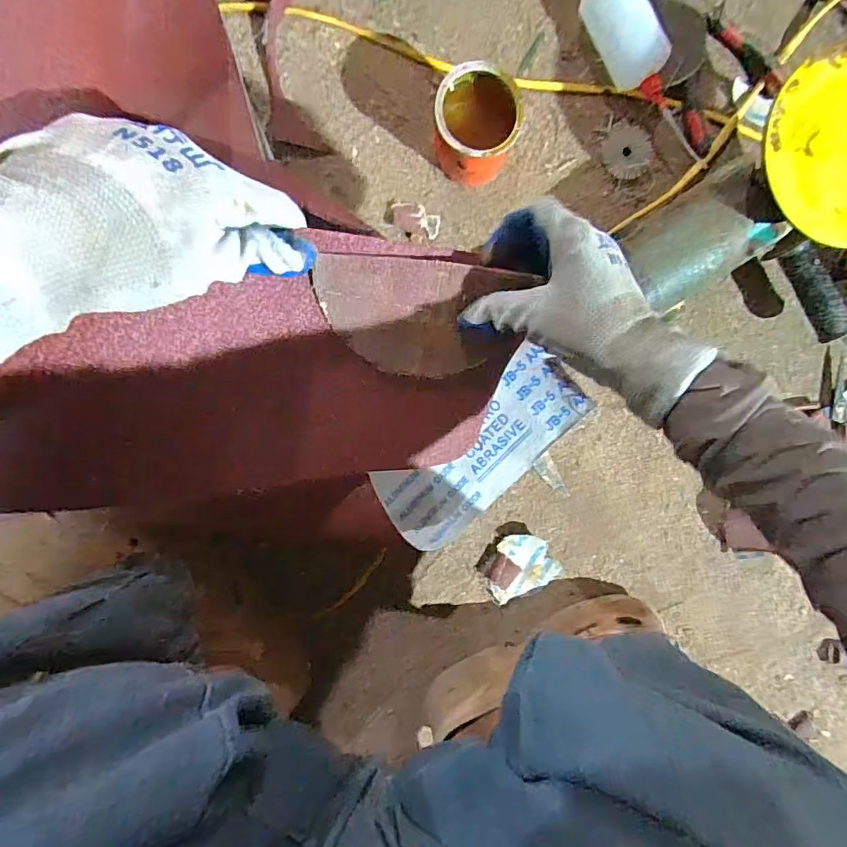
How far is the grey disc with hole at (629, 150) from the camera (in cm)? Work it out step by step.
Edge pixels: (625, 119), (625, 182)
True span ≈ 6.2 cm
Span in the image = 182 - 119 = 63 px
Focal length ≈ 520 px
Distance from the camera = focal length × true span / span in the image = 520 × 6.2 / 63 = 51.2 cm
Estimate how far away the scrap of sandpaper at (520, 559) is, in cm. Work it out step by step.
Edge pixels: (490, 593), (558, 561)
True span ≈ 8.1 cm
Span in the image = √((558 - 490)² + (593 - 561)²) = 75 px
Distance from the camera = focal length × true span / span in the image = 520 × 8.1 / 75 = 56.2 cm
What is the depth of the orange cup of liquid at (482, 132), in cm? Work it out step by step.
Edge pixels: (477, 61), (477, 187)
True span ≈ 11.4 cm
Span in the image = 187 - 61 = 126 px
Distance from the camera = focal length × true span / span in the image = 520 × 11.4 / 126 = 47.0 cm
